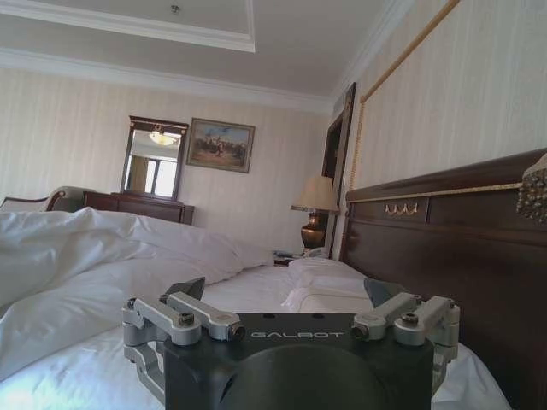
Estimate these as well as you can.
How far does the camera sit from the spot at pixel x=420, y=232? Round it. Approx. 52 in.
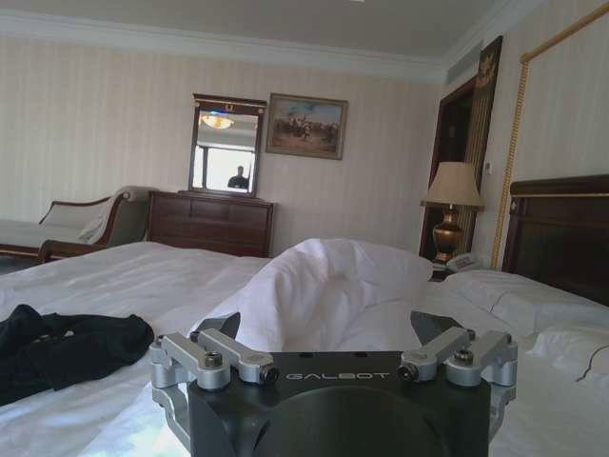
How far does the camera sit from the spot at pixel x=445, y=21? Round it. Approx. 118 in.
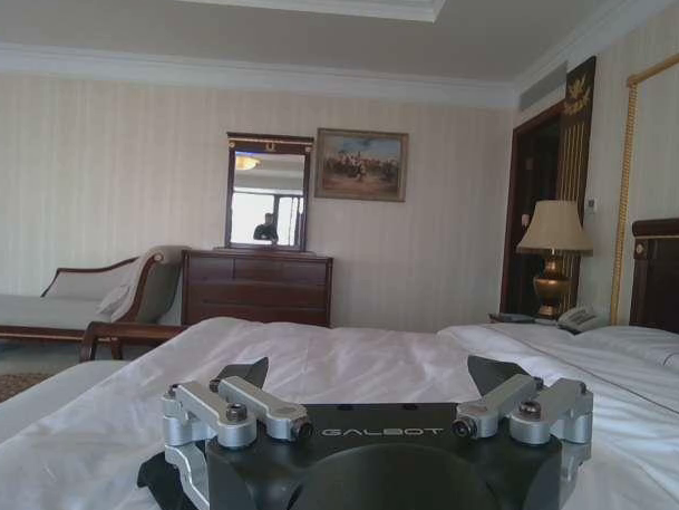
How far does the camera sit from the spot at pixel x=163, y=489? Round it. Approx. 23 in.
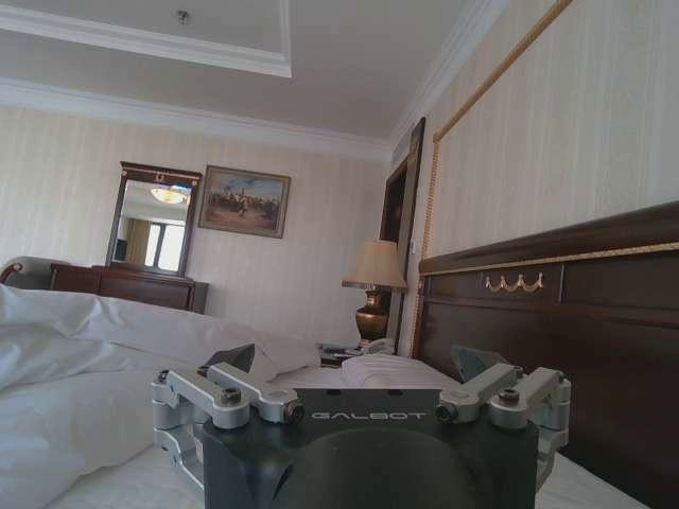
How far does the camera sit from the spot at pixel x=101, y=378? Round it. Approx. 32 in.
